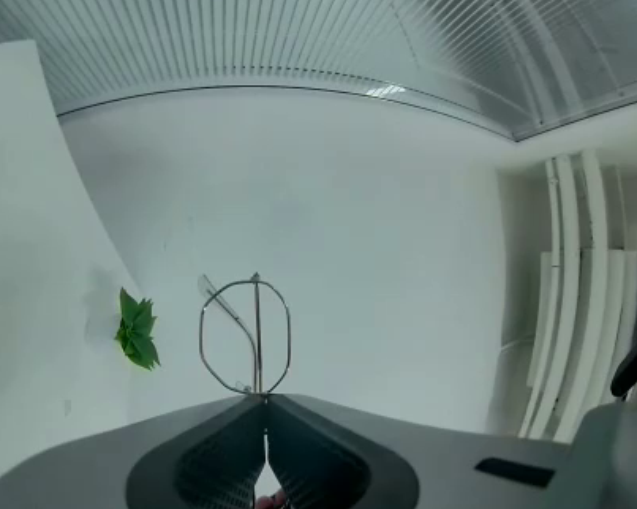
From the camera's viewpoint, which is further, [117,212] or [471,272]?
[471,272]

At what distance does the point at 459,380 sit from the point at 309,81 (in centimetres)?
122.4

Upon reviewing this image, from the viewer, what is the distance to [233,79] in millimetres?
524

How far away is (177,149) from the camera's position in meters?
0.594

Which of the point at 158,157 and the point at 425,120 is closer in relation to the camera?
the point at 158,157

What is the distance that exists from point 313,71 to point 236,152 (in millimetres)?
320

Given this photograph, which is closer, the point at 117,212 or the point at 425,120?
the point at 117,212

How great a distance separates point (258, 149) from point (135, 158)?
37.6cm

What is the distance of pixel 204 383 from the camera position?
2.014 ft

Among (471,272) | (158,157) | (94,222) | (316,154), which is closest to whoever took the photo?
(94,222)

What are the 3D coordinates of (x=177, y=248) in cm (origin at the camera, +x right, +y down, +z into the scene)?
(-43.1, -2.3, 65.6)

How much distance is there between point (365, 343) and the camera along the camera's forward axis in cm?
79.4

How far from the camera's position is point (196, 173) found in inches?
26.40

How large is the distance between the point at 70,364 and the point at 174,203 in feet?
1.796

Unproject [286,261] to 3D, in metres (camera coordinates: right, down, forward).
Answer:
(-0.101, 0.022, 0.761)

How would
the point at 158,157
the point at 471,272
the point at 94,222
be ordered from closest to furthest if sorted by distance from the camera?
the point at 94,222 < the point at 158,157 < the point at 471,272

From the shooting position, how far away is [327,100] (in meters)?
0.654

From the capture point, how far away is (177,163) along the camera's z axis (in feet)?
2.051

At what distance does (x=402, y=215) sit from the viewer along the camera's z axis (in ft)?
3.032

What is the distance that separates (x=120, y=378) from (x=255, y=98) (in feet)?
2.712

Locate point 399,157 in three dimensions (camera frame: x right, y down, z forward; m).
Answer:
(0.307, -0.363, 0.872)

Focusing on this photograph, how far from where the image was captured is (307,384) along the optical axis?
704 mm

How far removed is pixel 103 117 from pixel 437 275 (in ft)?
4.049
